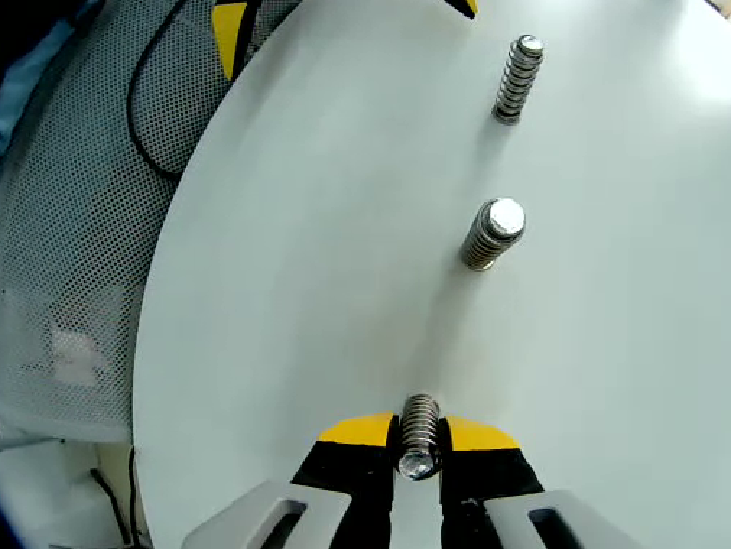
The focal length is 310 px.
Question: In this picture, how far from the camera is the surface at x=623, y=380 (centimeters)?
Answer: 11.4

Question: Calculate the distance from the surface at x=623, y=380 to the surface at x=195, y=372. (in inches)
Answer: 9.8

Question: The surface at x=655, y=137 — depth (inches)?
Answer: 4.8

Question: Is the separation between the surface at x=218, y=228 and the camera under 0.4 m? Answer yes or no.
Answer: yes

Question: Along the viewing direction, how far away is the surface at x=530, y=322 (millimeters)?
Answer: 130

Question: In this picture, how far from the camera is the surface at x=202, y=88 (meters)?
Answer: 0.200

